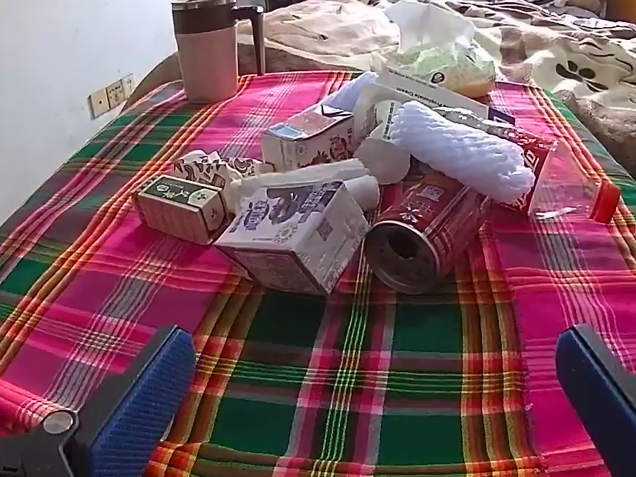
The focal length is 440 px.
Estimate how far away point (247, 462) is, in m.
0.149
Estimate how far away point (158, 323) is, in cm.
22.0
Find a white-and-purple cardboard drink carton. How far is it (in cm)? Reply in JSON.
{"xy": [290, 237], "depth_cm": 20.5}
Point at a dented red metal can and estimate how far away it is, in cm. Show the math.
Pixel: (424, 230)
Edge pixels: (386, 208), (461, 256)
Size in the image = sqrt((461 - 386)^2 + (256 - 208)^2) = 89 px
Actual size ≈ 4.9 cm
Distance = focal length * actual size / size in the image = 440 * 4.9 / 89 = 24.2 cm
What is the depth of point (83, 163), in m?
0.378
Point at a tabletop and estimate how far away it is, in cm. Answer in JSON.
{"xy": [396, 378], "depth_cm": 19.7}
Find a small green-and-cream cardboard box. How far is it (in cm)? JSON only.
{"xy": [180, 205], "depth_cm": 27.1}
